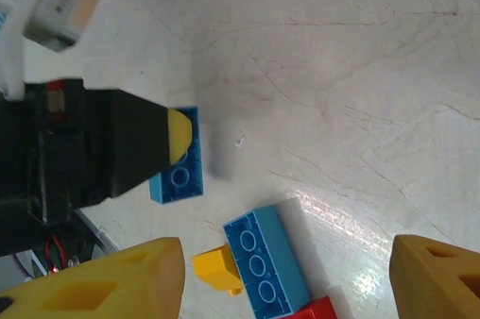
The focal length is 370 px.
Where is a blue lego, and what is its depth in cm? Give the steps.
Position in the image: (268, 269)
Edges: (248, 212), (285, 315)
Apparent size = sqrt((285 - 248)^2 + (315 - 212)^2) = 109 px
Real size: about 6.3 cm
Distance from the camera = focal length * real size / apparent size = 370 * 6.3 / 109 = 21.4 cm
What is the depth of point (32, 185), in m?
0.18
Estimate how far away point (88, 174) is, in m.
0.20
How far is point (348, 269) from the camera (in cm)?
21.7
